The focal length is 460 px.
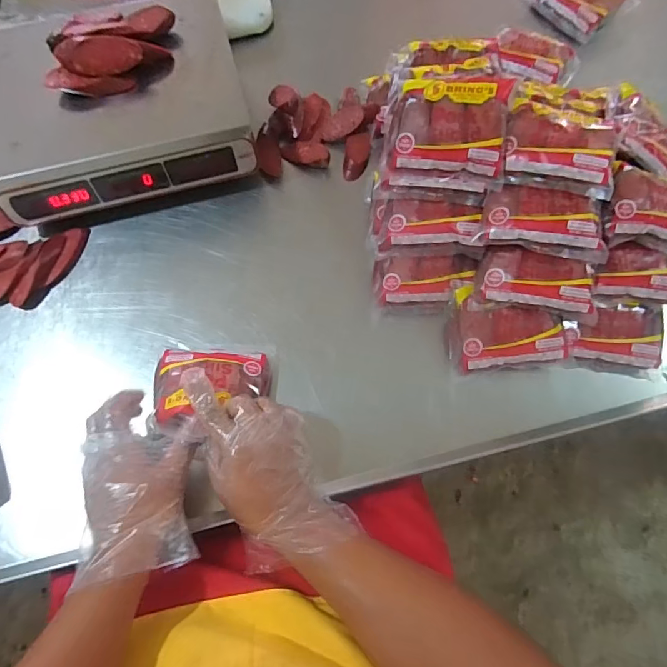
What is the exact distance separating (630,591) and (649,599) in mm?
50

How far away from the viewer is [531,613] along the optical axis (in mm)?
1206

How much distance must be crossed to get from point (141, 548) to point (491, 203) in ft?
1.743

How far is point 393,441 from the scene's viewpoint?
0.568 metres

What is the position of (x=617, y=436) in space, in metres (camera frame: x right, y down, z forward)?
(0.805, 0.293, 1.306)

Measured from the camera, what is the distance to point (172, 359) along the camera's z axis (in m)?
0.558

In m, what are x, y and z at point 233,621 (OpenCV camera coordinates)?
(-0.100, 0.289, 0.448)

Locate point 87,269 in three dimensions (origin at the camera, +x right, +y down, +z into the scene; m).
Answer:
(-0.342, -0.088, 0.638)

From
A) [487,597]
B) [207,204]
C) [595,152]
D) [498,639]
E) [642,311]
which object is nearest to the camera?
[498,639]

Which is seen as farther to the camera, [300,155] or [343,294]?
[300,155]

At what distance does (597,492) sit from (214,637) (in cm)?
122.8

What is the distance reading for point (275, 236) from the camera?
0.661m

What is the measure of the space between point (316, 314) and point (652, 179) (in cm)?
42.6

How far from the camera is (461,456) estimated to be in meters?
0.549

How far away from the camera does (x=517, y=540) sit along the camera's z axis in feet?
4.079

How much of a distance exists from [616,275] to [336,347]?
0.347 metres

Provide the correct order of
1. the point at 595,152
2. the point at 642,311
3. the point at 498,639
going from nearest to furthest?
the point at 498,639 < the point at 595,152 < the point at 642,311

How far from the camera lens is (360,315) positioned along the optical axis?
62.0 centimetres

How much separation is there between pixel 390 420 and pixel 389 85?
1.559 ft

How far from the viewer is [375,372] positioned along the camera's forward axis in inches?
23.44

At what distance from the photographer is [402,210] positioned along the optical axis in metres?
0.583

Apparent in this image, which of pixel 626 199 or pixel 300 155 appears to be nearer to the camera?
pixel 626 199

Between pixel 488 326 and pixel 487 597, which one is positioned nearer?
pixel 488 326
